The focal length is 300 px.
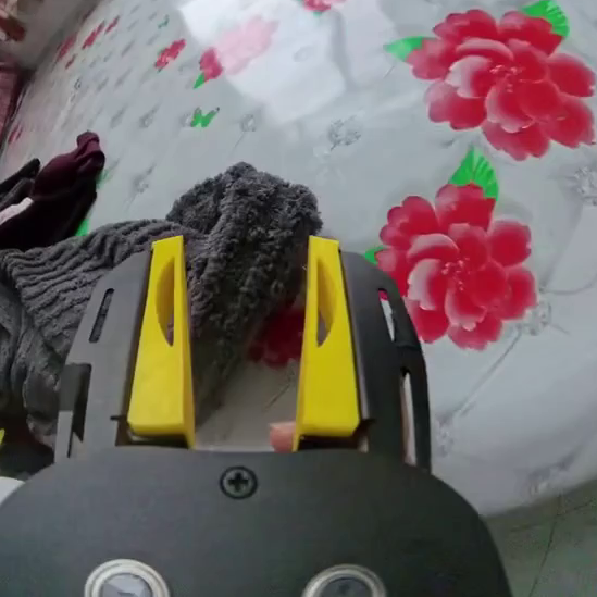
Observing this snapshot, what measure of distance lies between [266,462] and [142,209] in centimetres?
40.4

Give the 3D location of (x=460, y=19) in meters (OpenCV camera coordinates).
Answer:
(0.203, -0.286, 0.225)

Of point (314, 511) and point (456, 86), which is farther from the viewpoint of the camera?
point (456, 86)

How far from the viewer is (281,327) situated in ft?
0.822

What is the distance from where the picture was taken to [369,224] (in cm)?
24.6

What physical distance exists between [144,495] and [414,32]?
0.411 meters

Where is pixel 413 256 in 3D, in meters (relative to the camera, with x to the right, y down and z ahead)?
(0.090, -0.030, 0.230)

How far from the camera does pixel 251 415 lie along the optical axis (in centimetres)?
25.0

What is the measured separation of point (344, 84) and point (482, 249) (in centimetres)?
21.4

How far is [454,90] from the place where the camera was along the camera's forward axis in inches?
8.93

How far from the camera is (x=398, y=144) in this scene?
0.243 m

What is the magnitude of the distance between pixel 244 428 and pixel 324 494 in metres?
0.220

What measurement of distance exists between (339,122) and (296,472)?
0.980 ft

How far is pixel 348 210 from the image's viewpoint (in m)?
0.254

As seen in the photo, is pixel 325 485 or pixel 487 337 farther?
pixel 487 337

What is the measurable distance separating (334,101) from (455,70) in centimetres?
13.0

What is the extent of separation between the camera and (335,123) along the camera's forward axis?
0.271 meters

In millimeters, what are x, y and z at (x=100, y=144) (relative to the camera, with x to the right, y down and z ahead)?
(-389, -303, 468)

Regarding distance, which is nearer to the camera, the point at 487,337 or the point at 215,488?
the point at 215,488

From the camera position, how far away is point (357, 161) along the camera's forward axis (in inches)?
10.11

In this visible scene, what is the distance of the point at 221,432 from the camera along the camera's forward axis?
259 millimetres
